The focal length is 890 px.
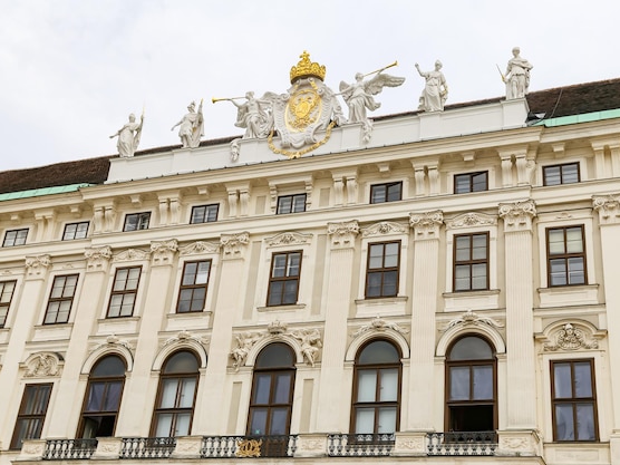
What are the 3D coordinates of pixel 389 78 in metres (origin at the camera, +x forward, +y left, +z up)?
(29.22, -2.62, 5.05)

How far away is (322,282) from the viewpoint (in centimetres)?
2694

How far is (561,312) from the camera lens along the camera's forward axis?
23881mm

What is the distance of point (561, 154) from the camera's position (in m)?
26.1

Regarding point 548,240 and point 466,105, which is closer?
point 548,240

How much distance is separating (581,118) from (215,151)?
12.1 metres

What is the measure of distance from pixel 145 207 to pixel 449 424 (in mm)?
13373

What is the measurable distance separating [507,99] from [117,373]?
48.7 feet

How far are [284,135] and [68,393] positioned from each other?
10800 millimetres

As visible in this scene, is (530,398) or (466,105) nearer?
(530,398)

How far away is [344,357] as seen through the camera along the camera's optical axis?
25.3 meters

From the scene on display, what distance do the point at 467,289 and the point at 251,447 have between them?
747 cm

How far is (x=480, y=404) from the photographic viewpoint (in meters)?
23.3

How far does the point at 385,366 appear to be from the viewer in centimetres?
2495

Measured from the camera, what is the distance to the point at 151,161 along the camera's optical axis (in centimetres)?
3157

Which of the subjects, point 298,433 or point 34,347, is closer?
point 298,433

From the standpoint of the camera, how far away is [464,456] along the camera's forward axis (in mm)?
21611

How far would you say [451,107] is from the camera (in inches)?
1173

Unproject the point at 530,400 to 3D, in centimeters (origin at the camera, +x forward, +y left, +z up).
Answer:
(2268, -561, -429)

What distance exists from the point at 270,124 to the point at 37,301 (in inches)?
396

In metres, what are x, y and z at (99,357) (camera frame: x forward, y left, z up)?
(28.49, 6.72, -3.99)
